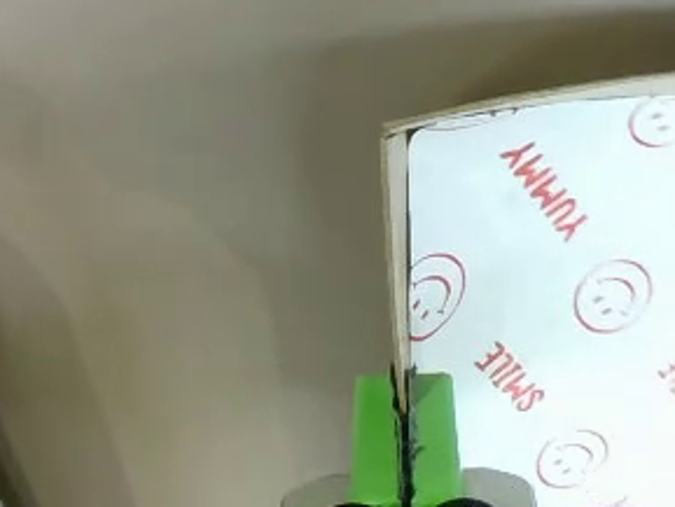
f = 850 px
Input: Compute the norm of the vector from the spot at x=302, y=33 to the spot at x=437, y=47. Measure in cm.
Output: 2.7
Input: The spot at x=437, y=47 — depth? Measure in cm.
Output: 16.0
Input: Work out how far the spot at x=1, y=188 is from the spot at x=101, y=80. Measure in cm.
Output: 3.4
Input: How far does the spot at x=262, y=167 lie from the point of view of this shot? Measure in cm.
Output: 17.1
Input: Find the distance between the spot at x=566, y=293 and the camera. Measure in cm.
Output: 16.9
